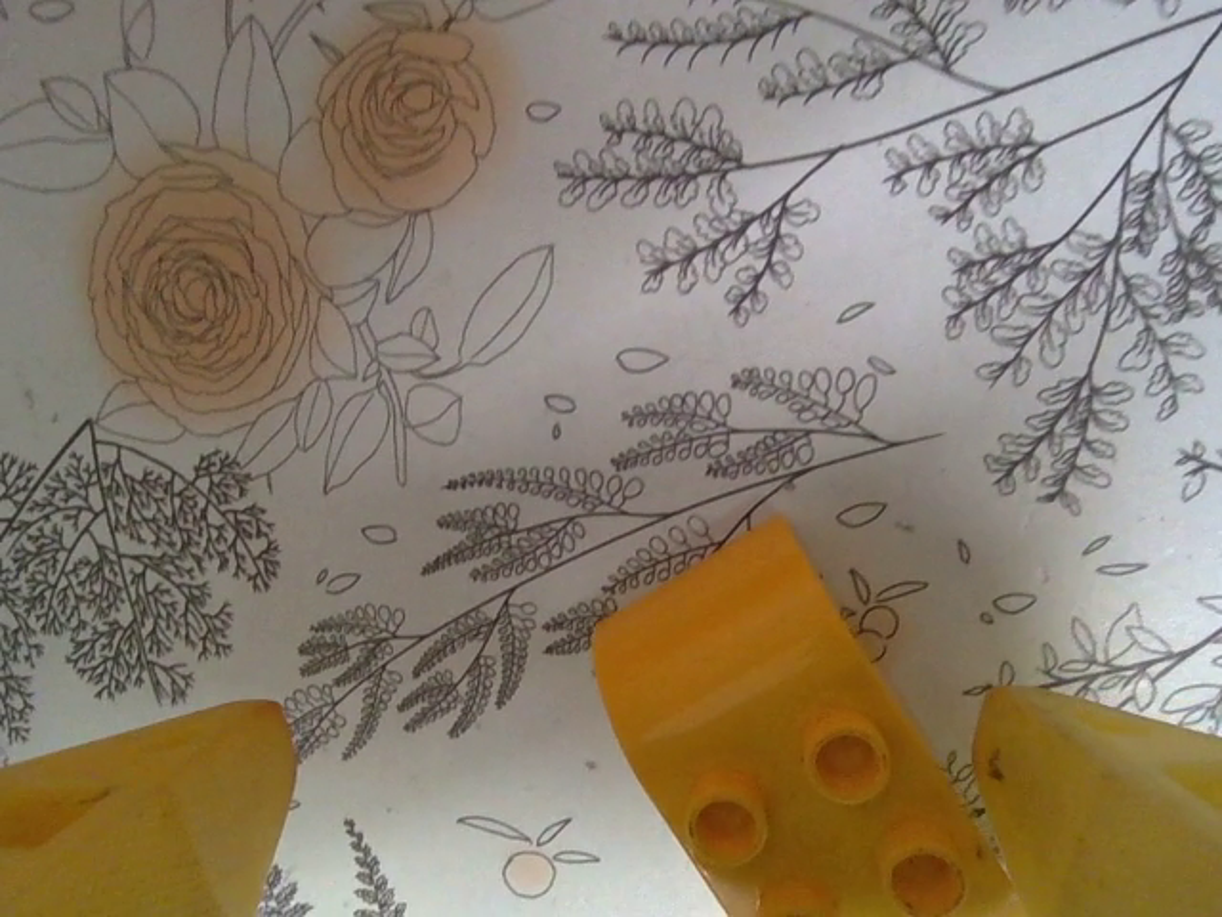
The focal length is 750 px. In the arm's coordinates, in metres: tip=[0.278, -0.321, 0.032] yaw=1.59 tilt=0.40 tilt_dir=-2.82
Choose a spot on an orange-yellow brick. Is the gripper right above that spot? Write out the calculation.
Orange-yellow brick: at (783, 738)
Spot straight below the gripper: (631, 731)
Offset right in the picture ≈ 0.018 m
Offset up in the picture ≈ 0.004 m
Picture right, in the arm's axes = (cos(yaw), sin(yaw)) = (cos(1.59), sin(1.59)) = (-0.019, 1.000)
Picture up, in the arm's axes = (-sin(yaw), cos(yaw)) = (-1.000, -0.019)
Move = offset right × picture right + offset up × picture up = 0.018 × (-0.019, 1.000) + 0.004 × (-1.000, -0.019) = (-0.004, 0.018) m
Goal = tip + move = (0.278, -0.321) + (-0.004, 0.018) = (0.274, -0.303) m
Distance to move = √((-0.004)² + 0.018²) = 0.018 m
Lined up (within 0.02 m)? 0.018 < 0.02, so yes
